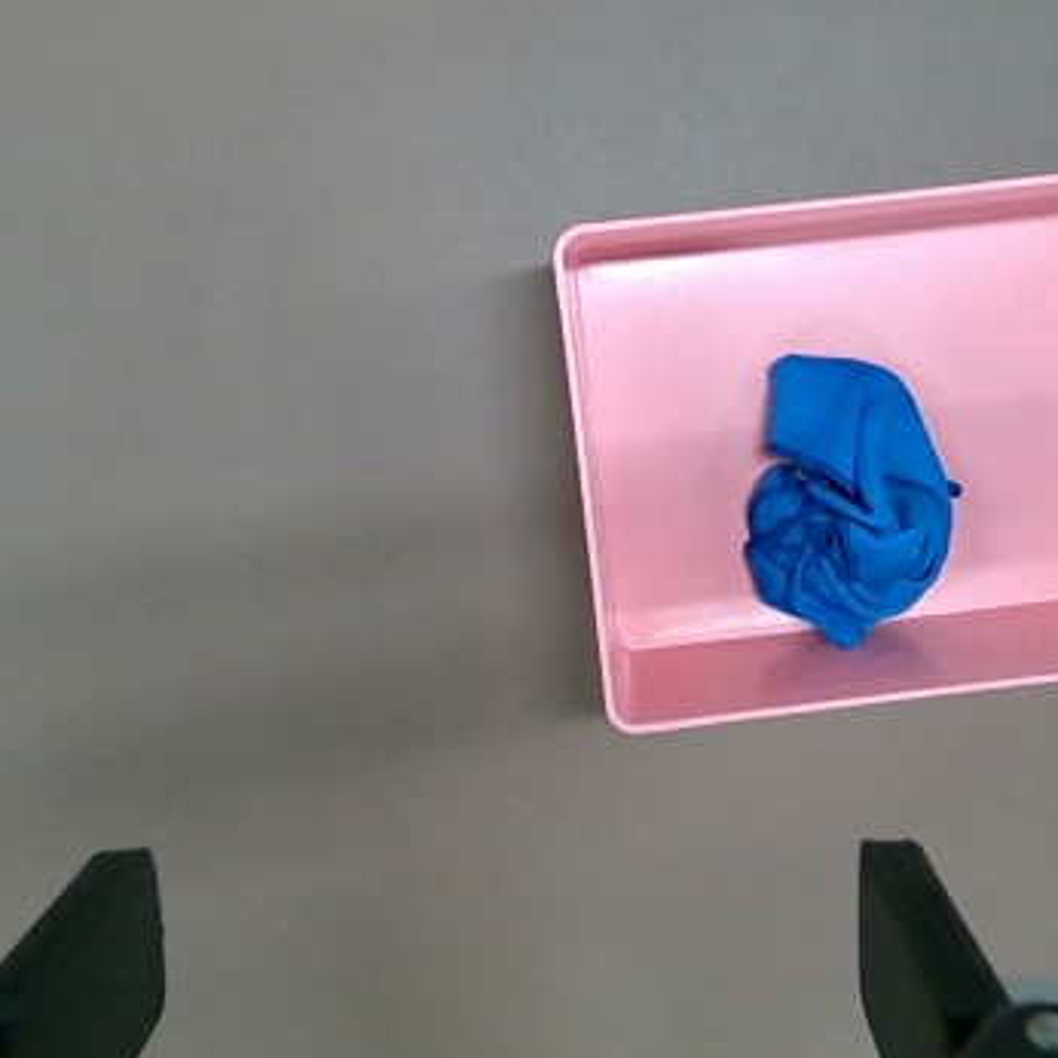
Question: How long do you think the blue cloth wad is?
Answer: ~15 cm.

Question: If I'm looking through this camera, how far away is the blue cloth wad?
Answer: ~60 cm.

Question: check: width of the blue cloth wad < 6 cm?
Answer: No.

